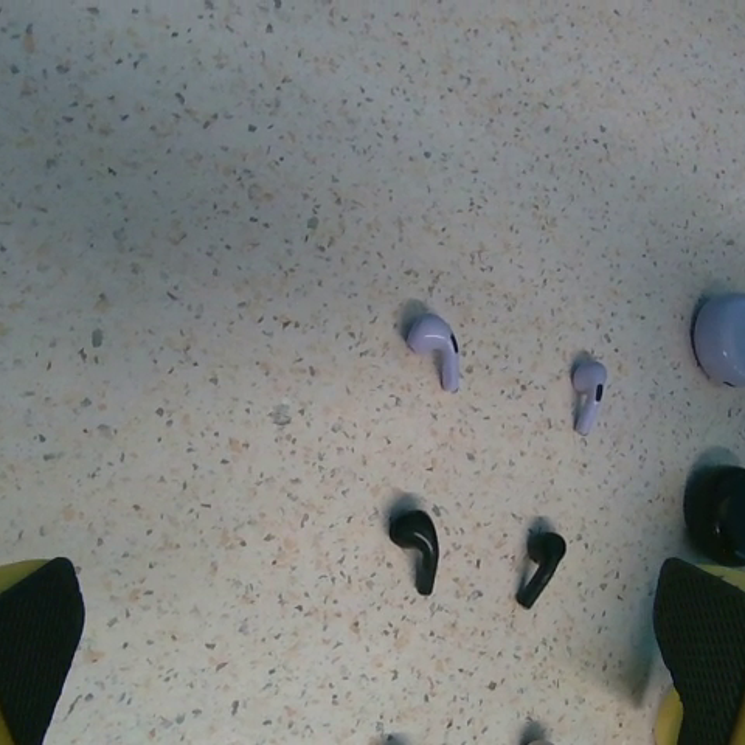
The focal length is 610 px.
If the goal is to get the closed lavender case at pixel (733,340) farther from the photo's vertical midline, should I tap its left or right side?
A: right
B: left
B
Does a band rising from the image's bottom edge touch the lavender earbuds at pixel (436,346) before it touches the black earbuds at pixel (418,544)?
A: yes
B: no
B
